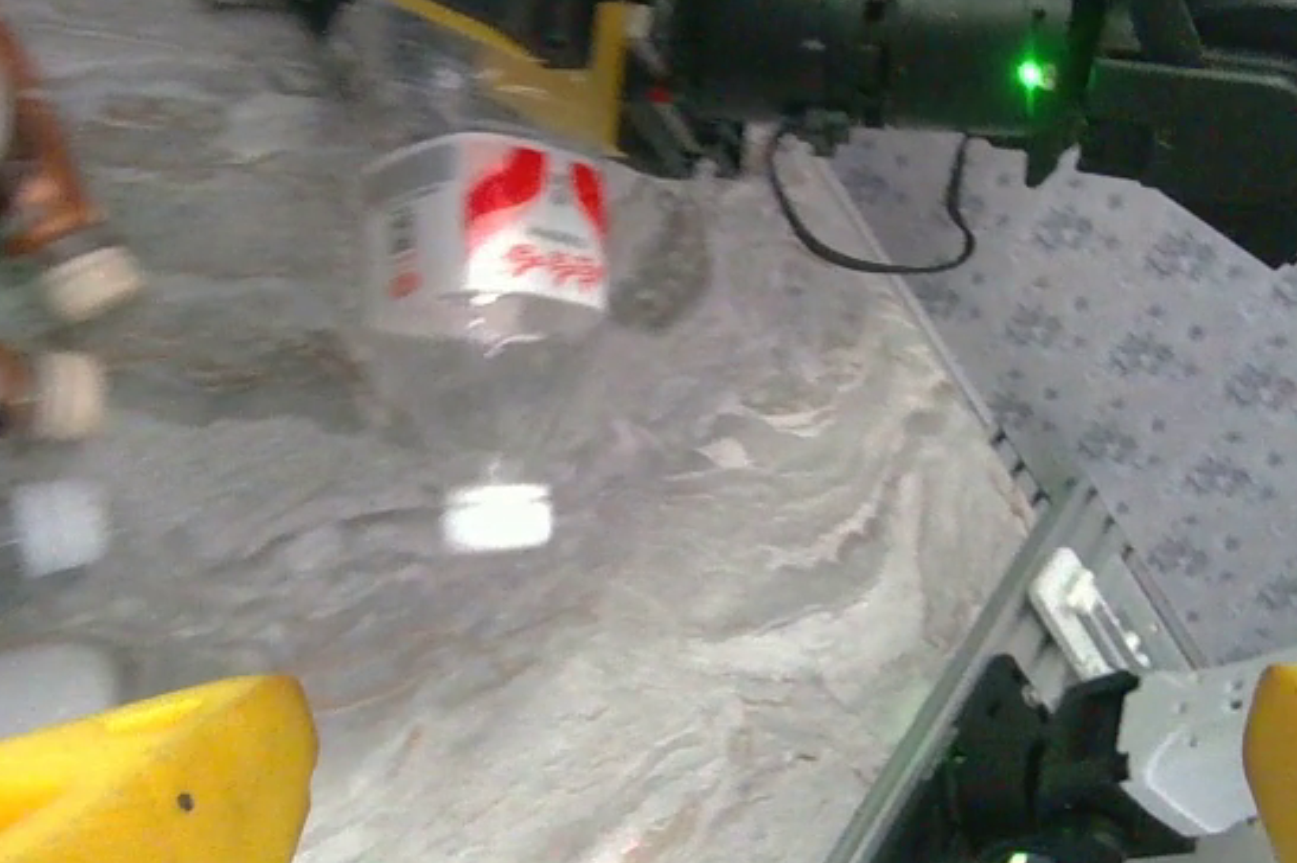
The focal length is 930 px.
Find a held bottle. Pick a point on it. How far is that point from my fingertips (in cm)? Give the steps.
Where the fingertips would meet: pixel (773, 723), depth ≈ 9.3 cm
Held bottle: pixel (489, 243), depth ≈ 27.1 cm
Forward = object depth - fingertip depth = 27.1 - 9.3 = 17.8 cm
Right of the fingertips ≈ -8.0 cm
Down from the fingertips ≈ -7.3 cm
Straight-line distance = sqrt(forward^2 + right^2 + down^2) = sqrt(17.8^2 + (-8.0)^2 + (-7.3)^2) = 20.8 cm
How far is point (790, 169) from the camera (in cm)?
68.7
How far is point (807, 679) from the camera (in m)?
0.529
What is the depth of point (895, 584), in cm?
60.3
